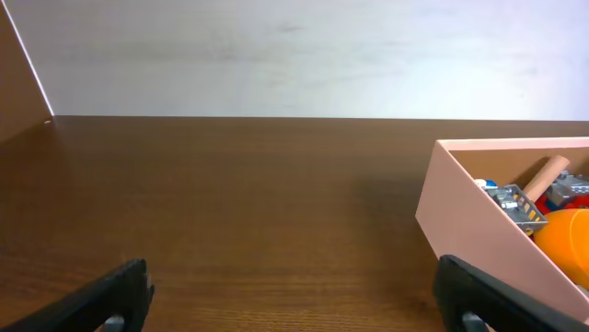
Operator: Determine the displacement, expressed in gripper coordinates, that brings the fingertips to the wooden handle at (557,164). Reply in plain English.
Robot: Using the gripper's own axes, the move from the fingertips to the wooden handle at (557,164) is 26.7 cm to the right, 5.8 cm down and 20.2 cm forward.
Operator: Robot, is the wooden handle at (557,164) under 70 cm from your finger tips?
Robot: yes
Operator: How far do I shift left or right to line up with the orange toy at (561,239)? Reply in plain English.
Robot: The arm's lateral step to align the jaws with the orange toy at (561,239) is 19.9 cm to the right.
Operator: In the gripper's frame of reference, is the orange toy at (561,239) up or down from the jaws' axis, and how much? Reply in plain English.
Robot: The gripper's vertical error to the orange toy at (561,239), expressed in its own frame, is 7.3 cm down.
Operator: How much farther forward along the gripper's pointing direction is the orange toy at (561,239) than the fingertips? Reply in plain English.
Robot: Projected onto the approach axis, the distance from the fingertips to the orange toy at (561,239) comes to 10.4 cm.
